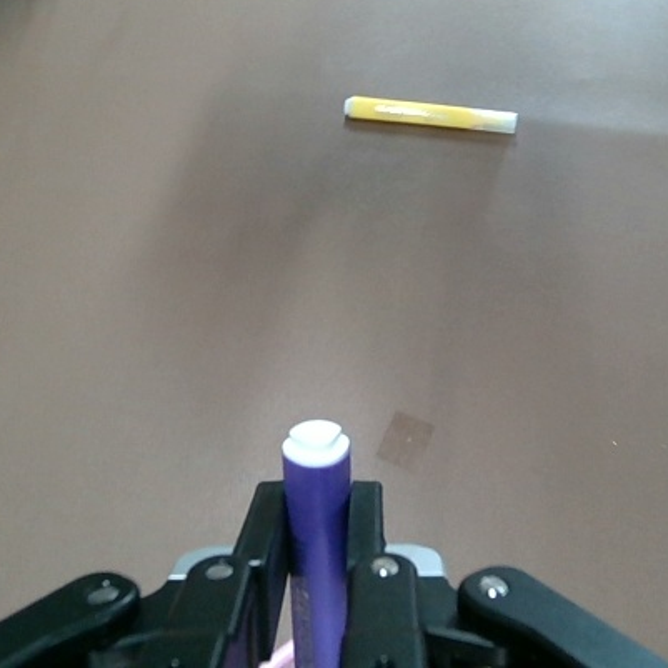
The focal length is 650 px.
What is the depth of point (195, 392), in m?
0.377
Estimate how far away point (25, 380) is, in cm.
38.1
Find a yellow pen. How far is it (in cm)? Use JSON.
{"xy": [363, 109], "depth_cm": 50.6}
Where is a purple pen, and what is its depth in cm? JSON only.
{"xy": [315, 450], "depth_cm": 14.0}
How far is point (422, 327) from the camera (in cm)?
40.2
